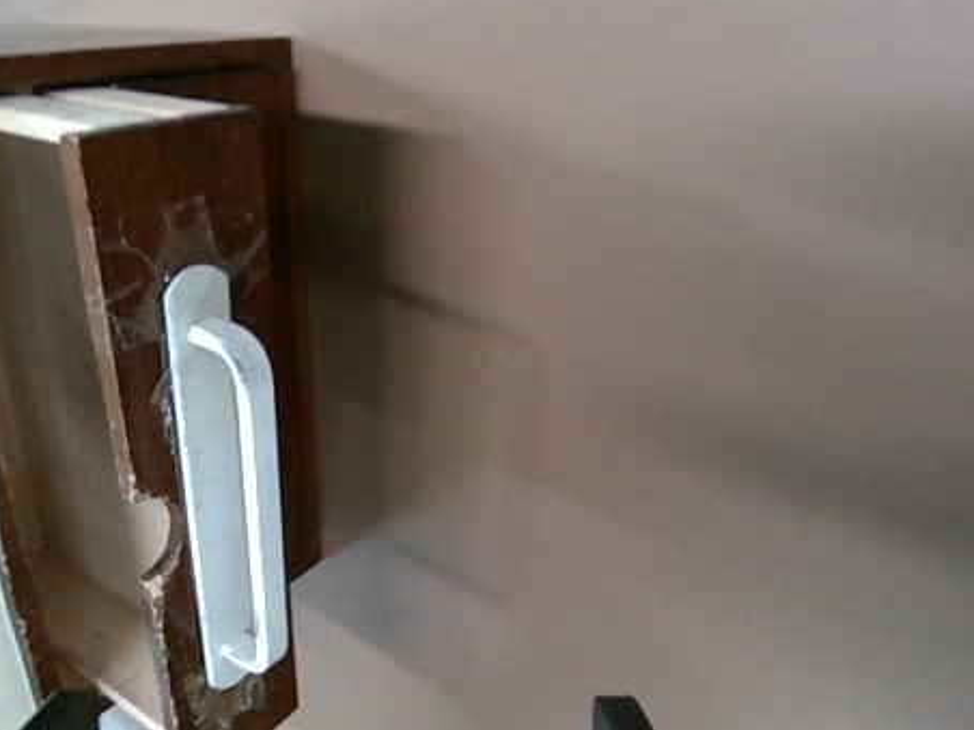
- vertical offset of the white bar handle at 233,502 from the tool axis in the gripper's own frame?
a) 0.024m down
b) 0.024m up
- a
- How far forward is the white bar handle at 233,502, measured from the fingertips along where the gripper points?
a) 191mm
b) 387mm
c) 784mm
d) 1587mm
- a
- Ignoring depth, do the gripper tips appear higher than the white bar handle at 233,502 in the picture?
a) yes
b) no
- b
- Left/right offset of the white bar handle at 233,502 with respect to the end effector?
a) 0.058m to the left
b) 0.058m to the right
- a
